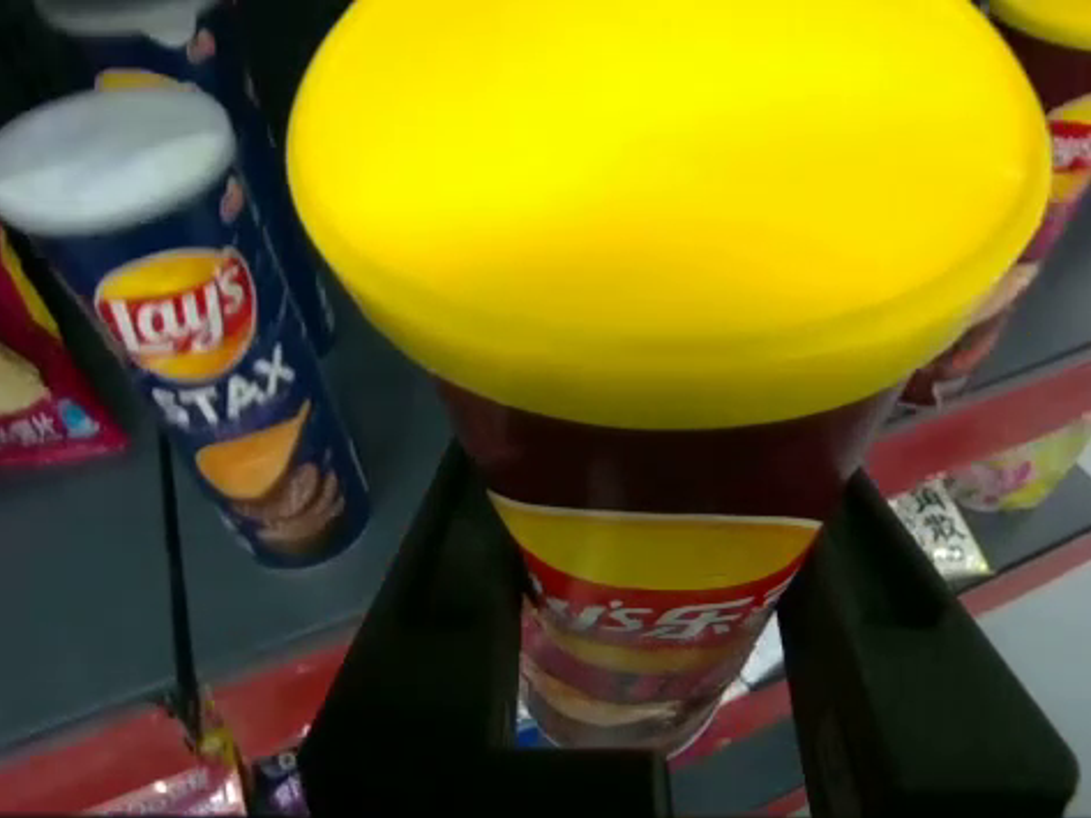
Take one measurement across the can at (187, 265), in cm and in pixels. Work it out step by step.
Physical span ≈ 20.2 cm
Endpoints: (64, 99), (368, 509)
Apparent span = √((368 − 64)² + (509 − 99)²) = 510 px
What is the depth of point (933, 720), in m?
0.068
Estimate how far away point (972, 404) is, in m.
0.413
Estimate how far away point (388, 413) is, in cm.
41.7
